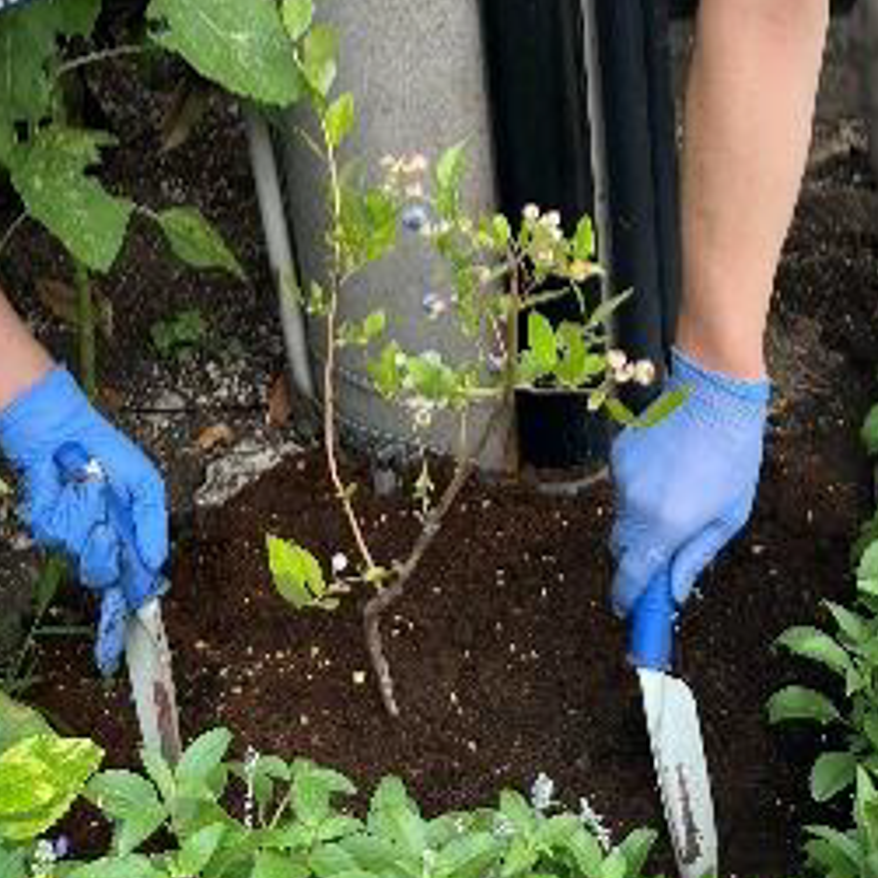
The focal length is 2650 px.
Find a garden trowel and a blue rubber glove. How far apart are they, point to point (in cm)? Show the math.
Garden trowel: pixel (673, 736), depth ≈ 167.7 cm
Blue rubber glove: pixel (85, 498), depth ≈ 174.2 cm
Difference in the image plane ≈ 40.7 cm
Depth difference = 174.2 − 167.7 = 6.5 cm
Total distance = √(difference in the image plane² + depth difference²) = √(40.7² + 6.5²) = 41.2 cm
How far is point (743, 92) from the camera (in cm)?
169.2
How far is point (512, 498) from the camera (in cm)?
208.0
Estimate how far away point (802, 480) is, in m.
2.08
